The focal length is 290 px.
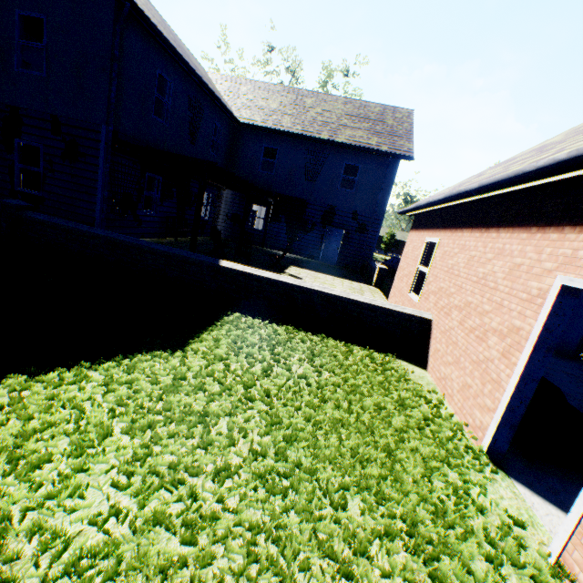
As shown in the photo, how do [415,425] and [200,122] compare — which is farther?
[200,122]

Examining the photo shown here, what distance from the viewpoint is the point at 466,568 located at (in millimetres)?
2049

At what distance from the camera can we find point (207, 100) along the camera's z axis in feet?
45.5

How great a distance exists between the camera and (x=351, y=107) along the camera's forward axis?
19969 mm

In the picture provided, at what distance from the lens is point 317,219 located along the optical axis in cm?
1809

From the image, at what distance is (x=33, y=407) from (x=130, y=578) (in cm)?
177

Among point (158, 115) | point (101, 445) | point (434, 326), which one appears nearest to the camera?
point (101, 445)

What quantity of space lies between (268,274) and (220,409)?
3692 mm

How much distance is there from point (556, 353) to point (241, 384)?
1099cm

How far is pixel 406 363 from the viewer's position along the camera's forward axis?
18.3ft

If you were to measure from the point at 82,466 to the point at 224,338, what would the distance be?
262 cm

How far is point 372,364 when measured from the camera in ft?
16.6

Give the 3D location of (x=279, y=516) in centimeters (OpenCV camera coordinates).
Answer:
(-9, 160, 207)

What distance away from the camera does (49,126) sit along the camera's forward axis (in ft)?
29.6

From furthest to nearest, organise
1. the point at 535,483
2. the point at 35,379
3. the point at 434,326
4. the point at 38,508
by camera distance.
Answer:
the point at 434,326 > the point at 535,483 > the point at 35,379 > the point at 38,508

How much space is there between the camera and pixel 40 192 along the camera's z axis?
951cm

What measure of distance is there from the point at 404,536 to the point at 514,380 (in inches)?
85.1

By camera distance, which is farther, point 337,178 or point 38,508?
point 337,178

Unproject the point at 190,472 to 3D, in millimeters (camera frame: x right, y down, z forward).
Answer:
(-790, 1419, 2287)

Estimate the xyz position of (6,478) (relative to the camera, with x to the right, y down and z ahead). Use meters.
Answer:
(-1.86, 1.22, 1.90)

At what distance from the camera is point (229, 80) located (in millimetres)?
21266

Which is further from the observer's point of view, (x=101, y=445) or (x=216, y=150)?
(x=216, y=150)

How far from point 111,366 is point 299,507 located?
2571mm
